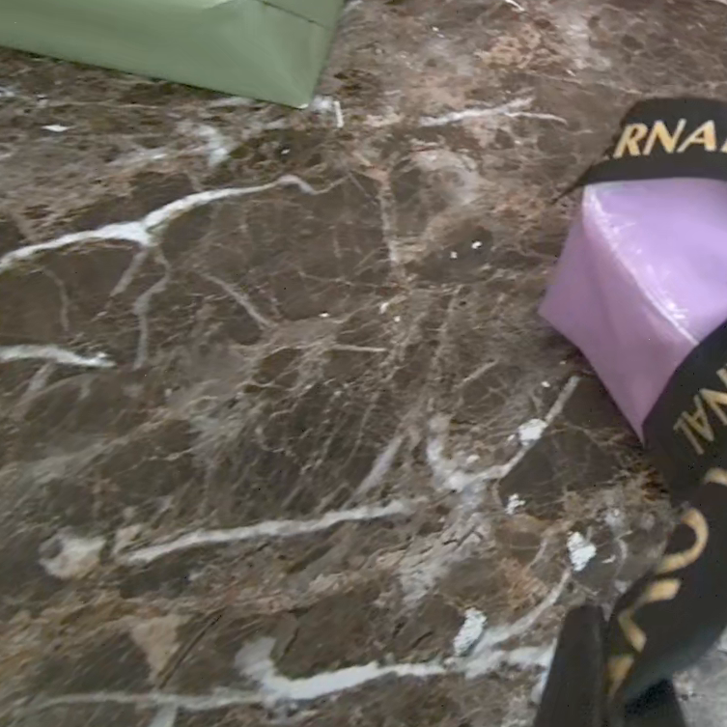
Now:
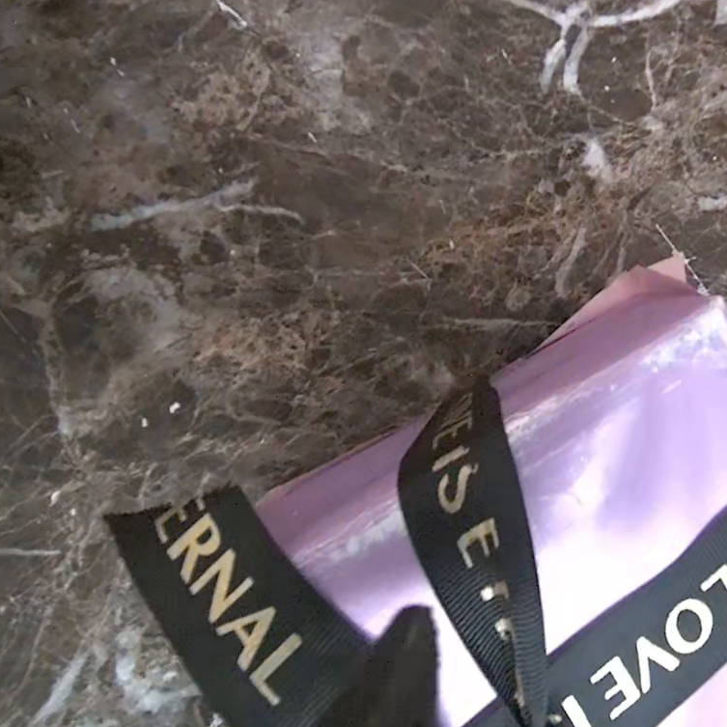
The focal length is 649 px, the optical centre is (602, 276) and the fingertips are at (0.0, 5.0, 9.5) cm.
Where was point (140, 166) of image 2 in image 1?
[452, 88]
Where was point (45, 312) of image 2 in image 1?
[383, 177]
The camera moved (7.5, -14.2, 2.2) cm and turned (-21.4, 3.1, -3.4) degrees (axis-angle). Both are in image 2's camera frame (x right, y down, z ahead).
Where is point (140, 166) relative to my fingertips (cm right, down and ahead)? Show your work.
Match in image 1: (452, 88)
Lens distortion: small
With the camera's turn undone = (452, 88) rotated by (21.4, -3.1, 3.4) degrees = (400, -242)
Parallax in y = -242 − 166 = -408 px
Pixels from centre = -242 − 276 = -518 px
Depth = (focal length × move down − pixels from centre × move ahead) ÷ parallax = (649 × (-14.2) − (-518) × 2.2) ÷ (-408) = (-9215.8 − (-1139.6)) ÷ (-408) = -8076.2 ÷ (-408) = 19.8 cm
Right of the camera ≈ -14.1 cm
Down from the camera ≈ -3.1 cm
From the fingertips = (right, down, depth) − fingertips = (-14.1, -3.1, 19.8) − (0.0, 5.0, 9.5) = (-14.1, -8.1, 10.3) cm
Would the fingertips close on that exact spot? no
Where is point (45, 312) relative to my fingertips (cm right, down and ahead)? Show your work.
Match in image 1: (383, 177)
Lens distortion: small
With the camera's turn undone = (383, 177) rotated by (21.4, -3.1, 3.4) degrees = (322, -123)
Parallax in y = -123 − 312 = -435 px
Pixels from centre = -123 − 276 = -399 px
Depth = (focal length × move down − pixels from centre × move ahead) ÷ parallax = (649 × (-14.2) − (-399) × 2.2) ÷ (-435) = (-9215.8 − (-877.8)) ÷ (-435) = -8338 ÷ (-435) = 19.2 cm
Right of the camera = (x − centre x) × depth ÷ focal length = (45 − 602) × 19.2 ÷ 649 = -16.5 cm
Down from the camera = (y − centre y) × depth ÷ focal length = (312 − 276) × 19.2 ÷ 649 = 1.1 cm
From the fingertips = (right, down, depth) − fingertips = (-16.5, 1.1, 19.2) − (0.0, 5.0, 9.5) = (-16.5, -3.9, 9.7) cm
Would the fingertips close on that exact spot? no
